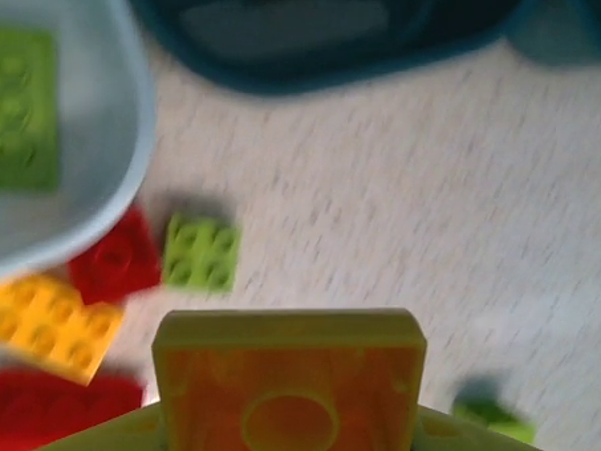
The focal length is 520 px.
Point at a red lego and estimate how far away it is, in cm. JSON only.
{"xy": [120, 267], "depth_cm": 19.6}
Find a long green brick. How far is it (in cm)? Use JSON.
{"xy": [11, 61], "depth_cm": 19.9}
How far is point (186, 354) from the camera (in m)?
0.058
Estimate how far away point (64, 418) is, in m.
0.211
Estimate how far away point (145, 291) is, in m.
0.198
